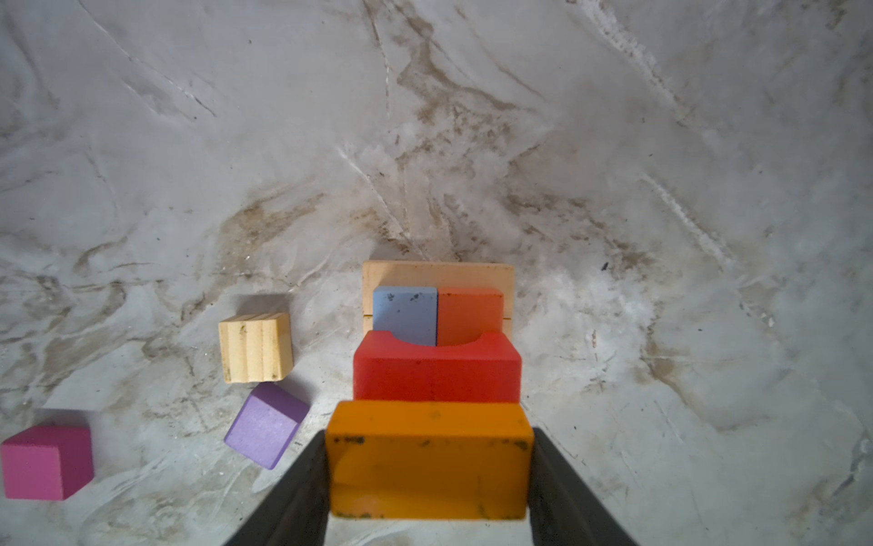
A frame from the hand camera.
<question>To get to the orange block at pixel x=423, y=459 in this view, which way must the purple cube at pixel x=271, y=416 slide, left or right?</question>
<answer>Right.</answer>
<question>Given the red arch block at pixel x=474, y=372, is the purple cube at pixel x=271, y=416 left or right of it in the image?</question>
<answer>Left.</answer>
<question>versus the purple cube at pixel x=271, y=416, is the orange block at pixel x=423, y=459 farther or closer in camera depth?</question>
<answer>Closer.</answer>
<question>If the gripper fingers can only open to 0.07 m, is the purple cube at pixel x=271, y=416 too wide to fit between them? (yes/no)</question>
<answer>No.</answer>
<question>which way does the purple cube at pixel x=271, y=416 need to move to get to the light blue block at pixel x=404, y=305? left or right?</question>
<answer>Right.</answer>
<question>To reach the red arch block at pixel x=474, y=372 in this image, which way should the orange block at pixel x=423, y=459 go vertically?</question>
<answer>Up.</answer>
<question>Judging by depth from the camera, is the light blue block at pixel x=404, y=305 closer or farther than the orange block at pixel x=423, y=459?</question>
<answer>Farther.</answer>
